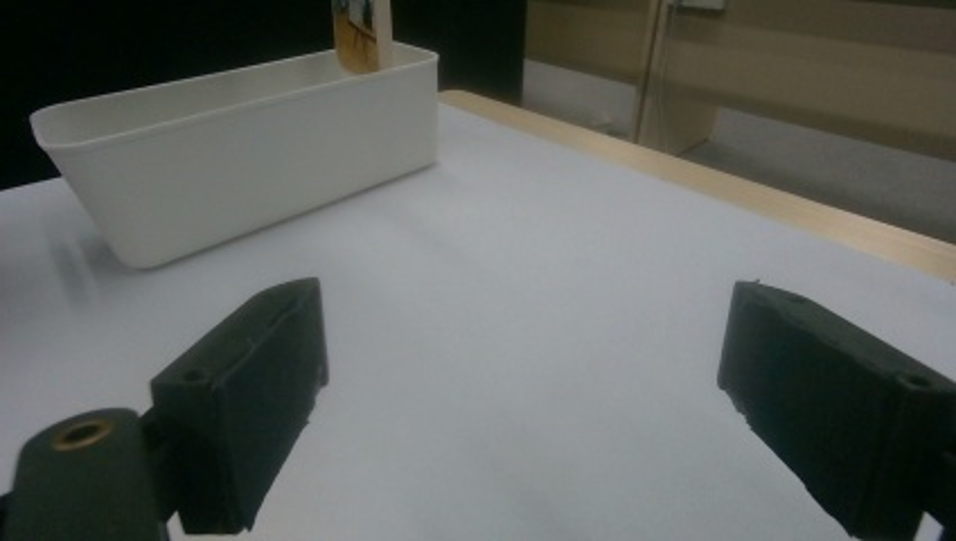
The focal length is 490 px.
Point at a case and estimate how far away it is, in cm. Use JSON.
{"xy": [364, 34], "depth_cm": 38.2}
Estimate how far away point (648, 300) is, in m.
0.298
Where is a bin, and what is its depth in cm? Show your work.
Location: (246, 140)
Edge pixels: (76, 196), (435, 63)
Span in the image = √((435 - 76)² + (196 - 63)²) = 383 px
True span ≈ 26.2 cm
Distance from the camera = focal length · true span / span in the image = 490 · 26.2 / 383 = 33.5 cm
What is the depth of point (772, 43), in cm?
136.6
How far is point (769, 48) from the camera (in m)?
1.377
